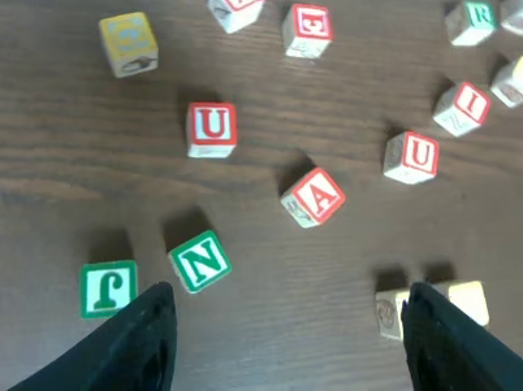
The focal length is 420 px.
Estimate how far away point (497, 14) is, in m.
0.441
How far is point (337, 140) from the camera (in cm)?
34.3
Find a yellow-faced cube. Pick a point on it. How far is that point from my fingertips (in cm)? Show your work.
Where the fingertips would meet: at (282, 307), depth ≈ 9.5 cm
Yellow-faced cube: at (129, 39), depth ≈ 28.2 cm
Ahead = object depth − fingertip depth = 28.2 − 9.5 = 18.7 cm
Right of the fingertips ≈ -10.4 cm
Down from the fingertips ≈ -11.3 cm
Distance = √(ahead² + right² + down²) = √(18.7² + (-10.4)² + (-11.3)²) = 24.2 cm
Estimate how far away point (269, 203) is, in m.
0.312
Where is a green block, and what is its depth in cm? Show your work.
Position in the image: (108, 278)
Edge pixels: (81, 289), (137, 289)
Span in pixels = 137 − 81 = 56 px
True span ≈ 3.0 cm
Distance = focal length × true span ÷ span in pixels = 420 × 3.0 ÷ 56 = 22.5 cm
